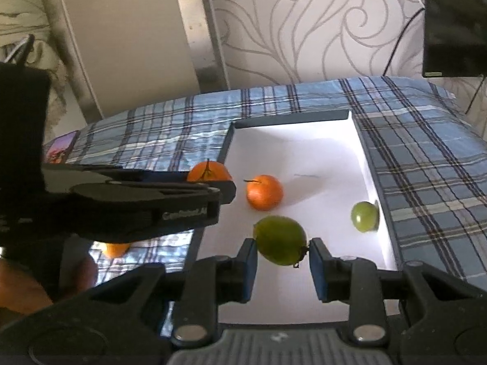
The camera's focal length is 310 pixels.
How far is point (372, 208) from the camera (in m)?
0.28
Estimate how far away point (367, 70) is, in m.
0.69
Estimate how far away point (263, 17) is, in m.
0.61
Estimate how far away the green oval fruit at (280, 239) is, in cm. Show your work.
Physical size ≈ 2.5 cm
Endpoints: (280, 215), (280, 265)
Size in the image = 265 - 215 = 50 px
Depth = focal length · physical size / size in the image = 310 · 2.5 / 50 = 15.5 cm
